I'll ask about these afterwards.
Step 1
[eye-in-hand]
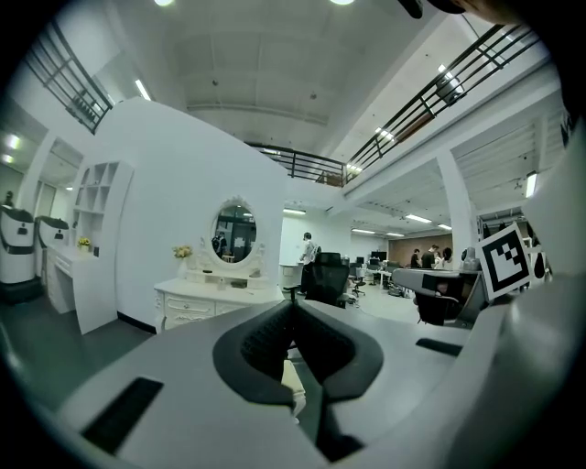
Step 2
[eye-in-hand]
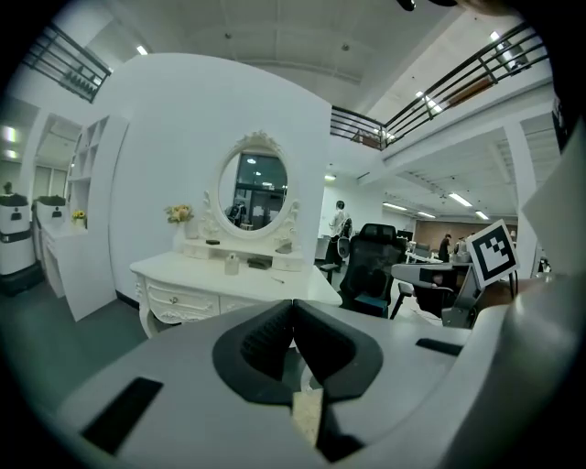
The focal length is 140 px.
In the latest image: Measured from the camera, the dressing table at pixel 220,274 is 61 cm away.
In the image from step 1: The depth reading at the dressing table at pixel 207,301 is 84 cm.
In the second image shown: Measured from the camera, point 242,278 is 61 cm away.
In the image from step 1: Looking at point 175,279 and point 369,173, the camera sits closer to point 175,279.
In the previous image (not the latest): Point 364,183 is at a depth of 276 cm.
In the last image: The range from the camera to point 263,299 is 49 cm.
